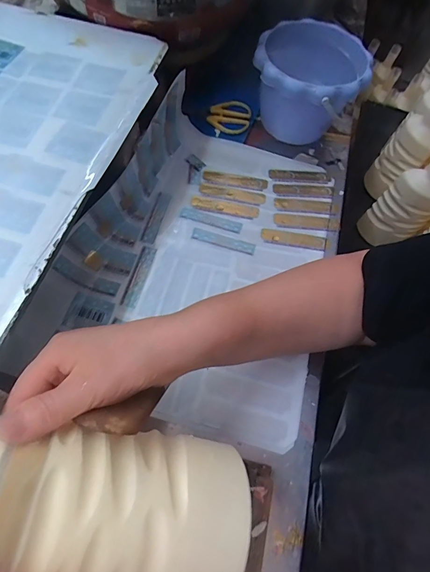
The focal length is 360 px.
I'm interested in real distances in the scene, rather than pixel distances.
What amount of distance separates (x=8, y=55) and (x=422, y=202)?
66.6 centimetres

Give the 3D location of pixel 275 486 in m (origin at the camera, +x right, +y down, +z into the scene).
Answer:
(0.060, 0.198, 0.358)

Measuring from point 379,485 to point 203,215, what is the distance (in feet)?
1.156

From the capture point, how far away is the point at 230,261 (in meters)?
0.454

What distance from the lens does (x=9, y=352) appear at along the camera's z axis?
36.4cm

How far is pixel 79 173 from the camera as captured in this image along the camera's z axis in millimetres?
337

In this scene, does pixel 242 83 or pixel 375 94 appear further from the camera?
pixel 375 94

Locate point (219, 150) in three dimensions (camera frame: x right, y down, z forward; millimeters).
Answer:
(7, -199, 534)

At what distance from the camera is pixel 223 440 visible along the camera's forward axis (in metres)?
0.372

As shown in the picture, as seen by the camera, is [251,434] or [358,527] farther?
[251,434]

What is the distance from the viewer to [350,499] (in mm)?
258

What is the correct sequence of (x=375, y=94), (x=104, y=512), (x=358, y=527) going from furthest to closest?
(x=375, y=94) > (x=358, y=527) > (x=104, y=512)

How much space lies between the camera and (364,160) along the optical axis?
1.068 m

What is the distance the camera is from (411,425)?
0.778ft

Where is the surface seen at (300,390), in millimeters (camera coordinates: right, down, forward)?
(93, 114, 396)

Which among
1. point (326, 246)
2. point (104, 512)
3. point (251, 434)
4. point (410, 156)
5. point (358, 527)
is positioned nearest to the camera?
point (104, 512)

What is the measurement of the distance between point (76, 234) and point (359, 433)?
33.4cm

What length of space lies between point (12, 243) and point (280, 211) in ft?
1.080

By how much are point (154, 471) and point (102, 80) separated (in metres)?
0.385

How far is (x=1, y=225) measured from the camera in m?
0.309

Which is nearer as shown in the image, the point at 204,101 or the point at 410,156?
the point at 204,101

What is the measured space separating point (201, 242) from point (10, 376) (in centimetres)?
25.8

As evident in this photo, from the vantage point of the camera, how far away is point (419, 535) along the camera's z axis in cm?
21.3
